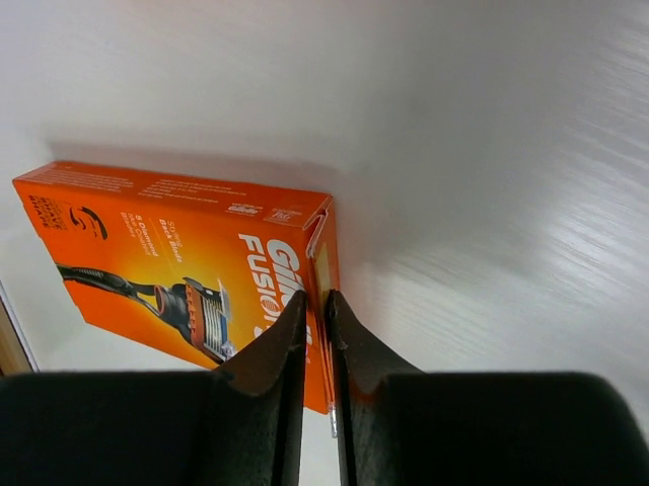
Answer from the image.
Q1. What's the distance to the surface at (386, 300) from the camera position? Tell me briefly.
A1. That's 6.3 inches.

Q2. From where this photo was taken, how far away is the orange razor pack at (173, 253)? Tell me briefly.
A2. Maybe 6.5 inches.

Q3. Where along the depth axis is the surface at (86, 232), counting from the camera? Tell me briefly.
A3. Close to 7.4 inches.

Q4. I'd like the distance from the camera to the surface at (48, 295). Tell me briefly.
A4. The surface at (48, 295) sits about 12.9 inches away.

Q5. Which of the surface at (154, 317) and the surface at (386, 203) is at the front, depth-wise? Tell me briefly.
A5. The closer one is the surface at (386, 203).

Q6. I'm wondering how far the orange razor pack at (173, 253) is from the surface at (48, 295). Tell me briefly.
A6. Straight line: 9.3 inches.

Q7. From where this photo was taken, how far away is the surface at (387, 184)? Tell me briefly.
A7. About 5.2 inches from the camera.

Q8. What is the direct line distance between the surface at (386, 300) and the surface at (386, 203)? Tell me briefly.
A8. My estimate is 1.7 inches.

